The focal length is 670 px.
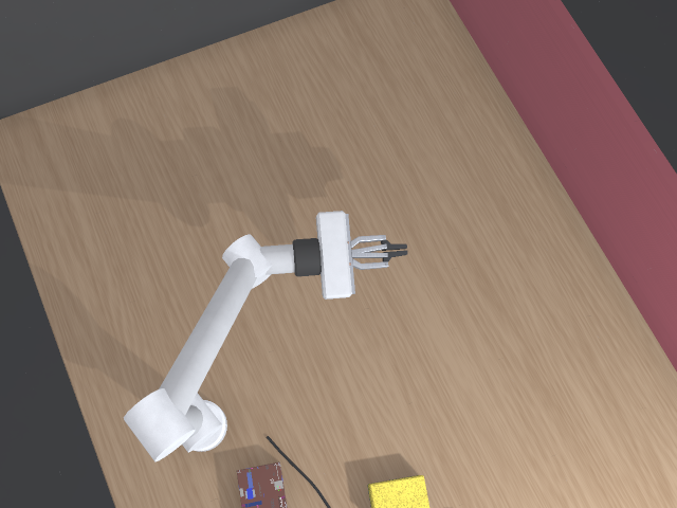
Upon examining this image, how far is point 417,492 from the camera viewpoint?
1031 millimetres

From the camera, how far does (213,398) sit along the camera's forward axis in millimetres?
1091

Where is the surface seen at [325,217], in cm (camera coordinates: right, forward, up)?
(-2.1, 106.1, 5.8)

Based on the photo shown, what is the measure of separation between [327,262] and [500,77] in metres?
0.546

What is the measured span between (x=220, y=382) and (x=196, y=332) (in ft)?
0.704

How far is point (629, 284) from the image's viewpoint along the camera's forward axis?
1.177 m

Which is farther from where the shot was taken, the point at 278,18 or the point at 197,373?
the point at 278,18

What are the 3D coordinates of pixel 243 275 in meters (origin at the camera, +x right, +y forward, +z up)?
(-0.142, 1.008, -0.033)

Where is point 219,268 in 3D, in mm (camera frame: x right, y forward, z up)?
(-206, 1159, -25)

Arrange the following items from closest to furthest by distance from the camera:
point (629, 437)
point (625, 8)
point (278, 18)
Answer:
point (629, 437)
point (278, 18)
point (625, 8)

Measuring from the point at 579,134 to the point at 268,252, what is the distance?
564 millimetres

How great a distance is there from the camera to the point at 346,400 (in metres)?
1.103

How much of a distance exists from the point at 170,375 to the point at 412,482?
16.66 inches

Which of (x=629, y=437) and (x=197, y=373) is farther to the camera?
(x=629, y=437)

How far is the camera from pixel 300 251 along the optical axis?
1042 millimetres

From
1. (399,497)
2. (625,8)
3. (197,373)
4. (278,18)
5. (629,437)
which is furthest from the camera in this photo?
(625,8)

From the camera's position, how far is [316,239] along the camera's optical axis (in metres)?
1.059

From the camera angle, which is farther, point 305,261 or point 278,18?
point 278,18

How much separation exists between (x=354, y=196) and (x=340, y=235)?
17.7 centimetres

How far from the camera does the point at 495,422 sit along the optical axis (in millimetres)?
1107

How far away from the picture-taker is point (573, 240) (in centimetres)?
121.7

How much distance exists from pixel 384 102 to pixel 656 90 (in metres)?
1.190

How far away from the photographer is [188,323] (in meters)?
1.126
